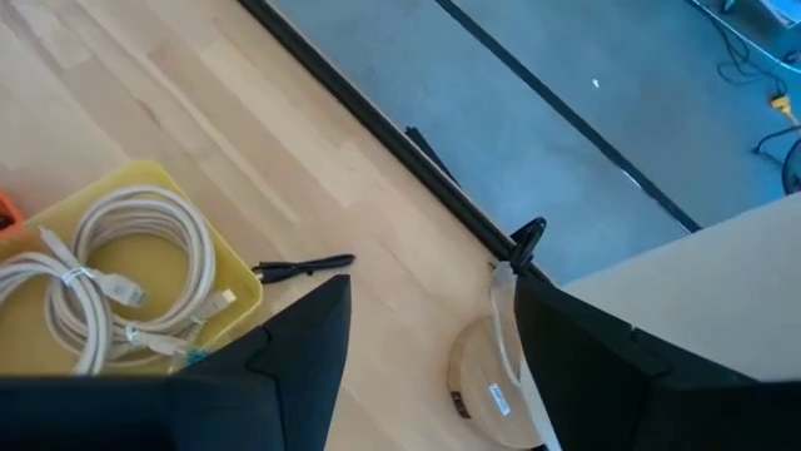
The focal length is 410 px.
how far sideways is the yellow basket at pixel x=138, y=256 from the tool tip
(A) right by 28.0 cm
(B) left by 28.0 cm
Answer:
B
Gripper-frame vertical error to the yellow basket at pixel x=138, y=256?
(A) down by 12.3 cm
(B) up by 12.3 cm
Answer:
A
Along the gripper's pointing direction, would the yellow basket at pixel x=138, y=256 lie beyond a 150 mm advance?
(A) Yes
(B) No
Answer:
A
